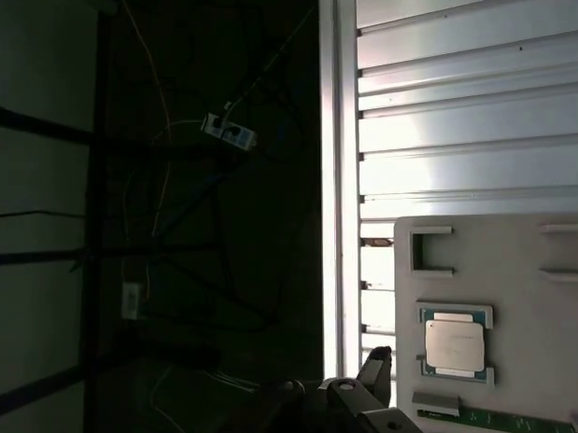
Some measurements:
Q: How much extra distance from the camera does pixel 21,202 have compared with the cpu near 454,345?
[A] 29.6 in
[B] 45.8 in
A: B
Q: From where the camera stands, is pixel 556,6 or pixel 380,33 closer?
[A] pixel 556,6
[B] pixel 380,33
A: A
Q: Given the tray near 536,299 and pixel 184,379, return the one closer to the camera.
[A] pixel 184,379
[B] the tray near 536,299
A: B
